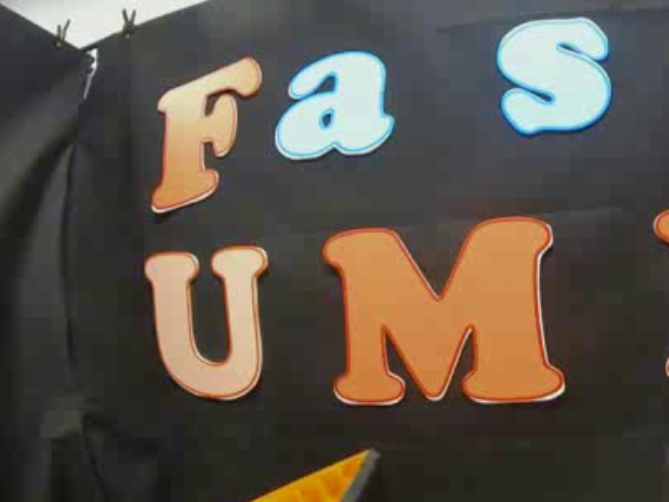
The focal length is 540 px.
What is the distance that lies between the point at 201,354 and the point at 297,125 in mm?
523

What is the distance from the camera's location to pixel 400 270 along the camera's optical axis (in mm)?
855

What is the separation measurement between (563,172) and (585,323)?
0.272 meters

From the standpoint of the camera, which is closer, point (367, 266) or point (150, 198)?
point (367, 266)

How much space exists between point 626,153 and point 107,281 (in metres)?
1.085

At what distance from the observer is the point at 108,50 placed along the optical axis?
54.32 inches

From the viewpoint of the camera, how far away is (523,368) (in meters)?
0.747

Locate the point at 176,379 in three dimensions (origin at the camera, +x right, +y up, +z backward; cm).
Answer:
(-33.2, -28.6, -104.6)

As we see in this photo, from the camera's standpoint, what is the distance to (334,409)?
0.875 m

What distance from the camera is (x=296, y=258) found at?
951 millimetres

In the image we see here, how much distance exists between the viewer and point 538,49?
33.11 inches

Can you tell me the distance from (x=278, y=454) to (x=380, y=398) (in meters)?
0.250

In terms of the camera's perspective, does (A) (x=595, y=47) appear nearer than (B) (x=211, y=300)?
Yes

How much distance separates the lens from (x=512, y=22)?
0.878 metres

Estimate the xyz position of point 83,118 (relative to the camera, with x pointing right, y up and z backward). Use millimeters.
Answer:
(-701, 375, -1321)

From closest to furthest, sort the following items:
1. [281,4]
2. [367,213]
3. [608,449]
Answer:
1. [608,449]
2. [367,213]
3. [281,4]

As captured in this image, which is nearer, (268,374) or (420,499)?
(420,499)

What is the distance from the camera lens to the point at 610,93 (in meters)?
0.772

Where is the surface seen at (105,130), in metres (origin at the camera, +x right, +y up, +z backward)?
(-0.604, 0.326, -1.276)

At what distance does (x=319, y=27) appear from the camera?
1064mm

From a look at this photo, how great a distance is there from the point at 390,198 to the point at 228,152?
1.277 feet

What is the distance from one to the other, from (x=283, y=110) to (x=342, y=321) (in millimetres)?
481

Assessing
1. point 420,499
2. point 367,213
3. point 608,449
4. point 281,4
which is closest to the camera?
point 608,449
